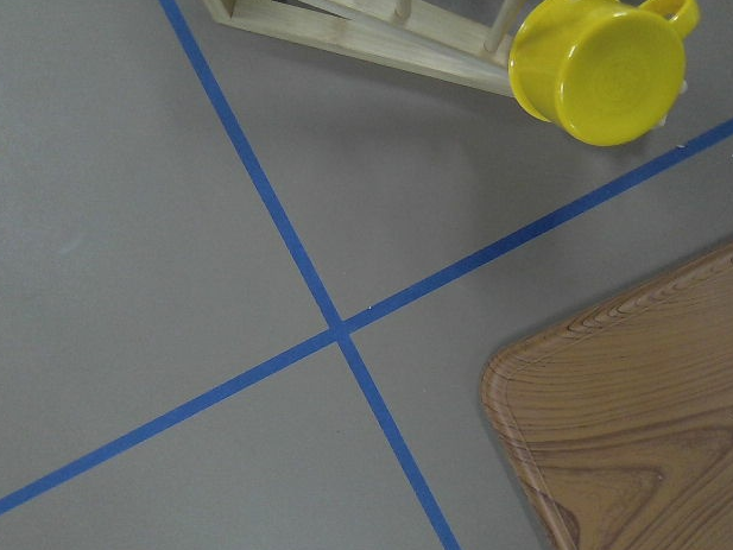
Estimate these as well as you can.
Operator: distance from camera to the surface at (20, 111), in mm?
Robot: Around 389 mm
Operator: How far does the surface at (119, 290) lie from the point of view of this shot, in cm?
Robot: Around 38.8 cm
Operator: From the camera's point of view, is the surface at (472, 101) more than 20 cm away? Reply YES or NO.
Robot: YES
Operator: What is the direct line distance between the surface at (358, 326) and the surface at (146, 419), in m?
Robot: Around 0.164 m
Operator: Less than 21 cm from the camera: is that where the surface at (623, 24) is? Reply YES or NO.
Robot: NO
